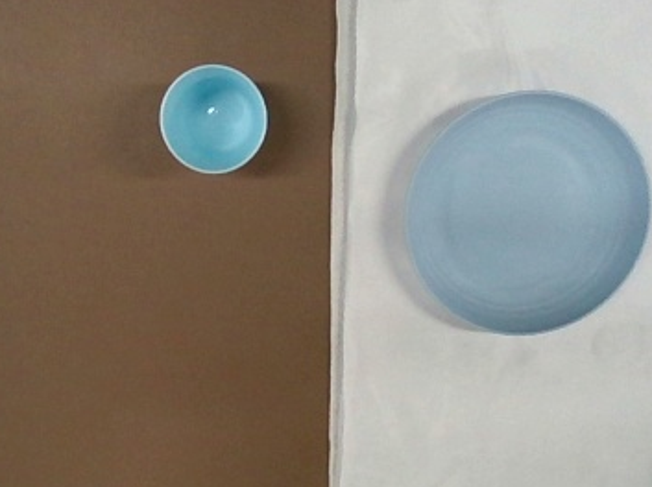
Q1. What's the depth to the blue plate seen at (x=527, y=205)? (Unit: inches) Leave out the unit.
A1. 23.2

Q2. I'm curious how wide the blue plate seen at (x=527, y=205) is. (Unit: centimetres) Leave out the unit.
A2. 20.1

